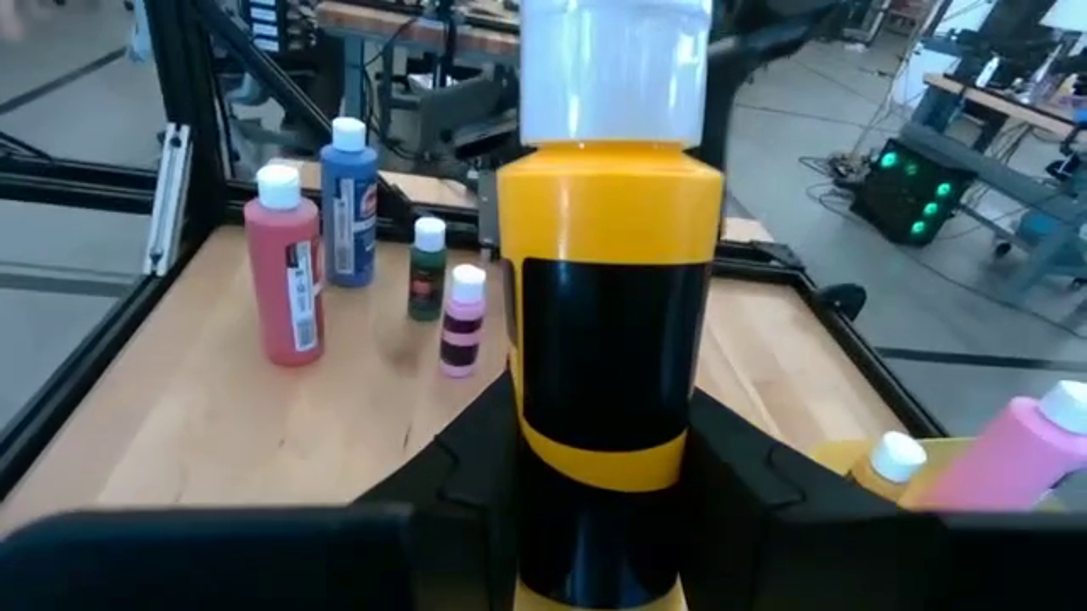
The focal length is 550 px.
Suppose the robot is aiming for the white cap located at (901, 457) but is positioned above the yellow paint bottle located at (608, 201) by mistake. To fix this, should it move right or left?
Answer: right
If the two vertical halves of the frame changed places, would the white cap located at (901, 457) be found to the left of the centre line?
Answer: yes
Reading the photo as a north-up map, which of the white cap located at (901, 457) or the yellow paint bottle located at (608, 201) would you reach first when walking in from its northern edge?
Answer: the yellow paint bottle
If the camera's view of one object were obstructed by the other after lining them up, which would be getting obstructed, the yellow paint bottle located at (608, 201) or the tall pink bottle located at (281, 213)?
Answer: the tall pink bottle
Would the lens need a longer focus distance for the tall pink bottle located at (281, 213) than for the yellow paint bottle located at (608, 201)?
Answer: yes
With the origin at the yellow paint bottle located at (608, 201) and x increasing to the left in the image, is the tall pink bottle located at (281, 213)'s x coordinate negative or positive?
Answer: positive
